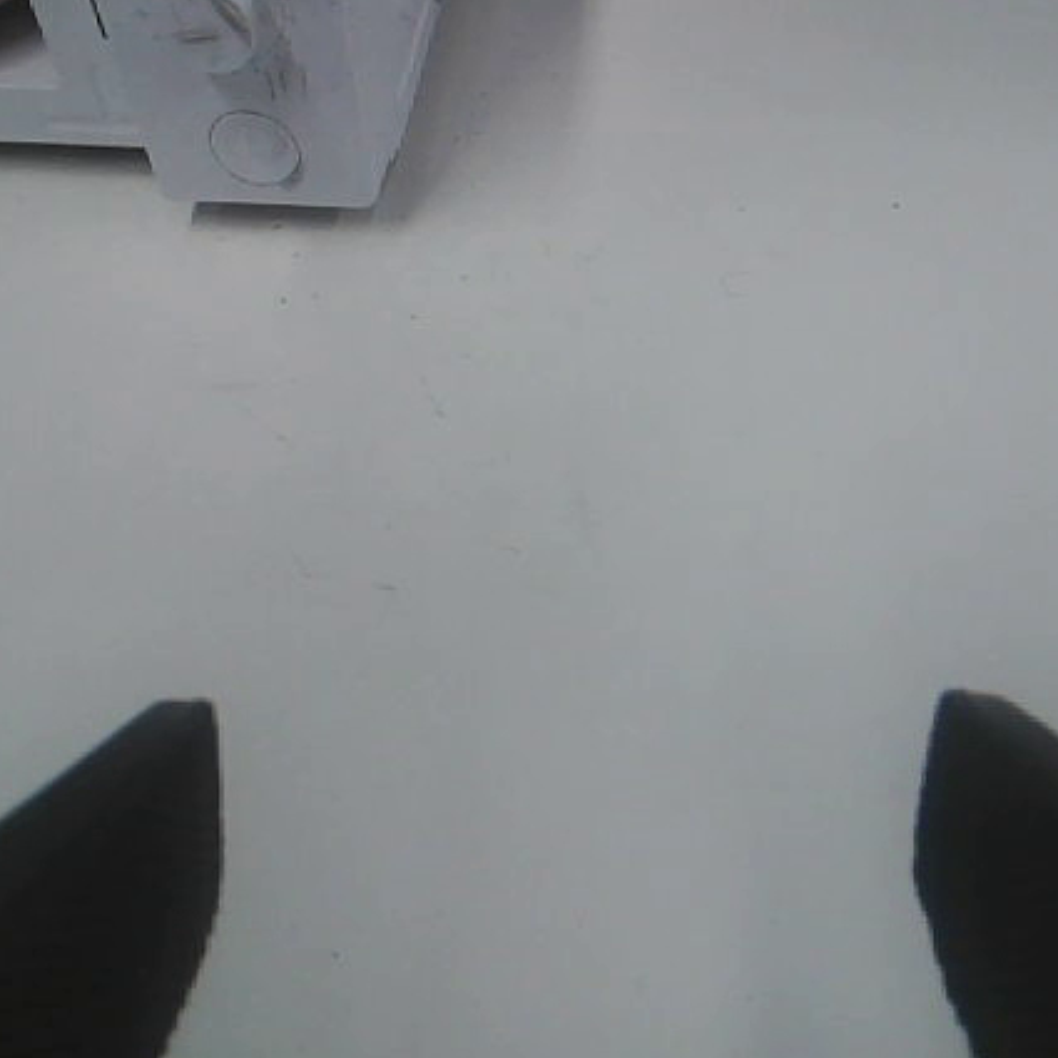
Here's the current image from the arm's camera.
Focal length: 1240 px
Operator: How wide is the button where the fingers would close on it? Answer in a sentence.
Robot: The button measures 4 cm across.
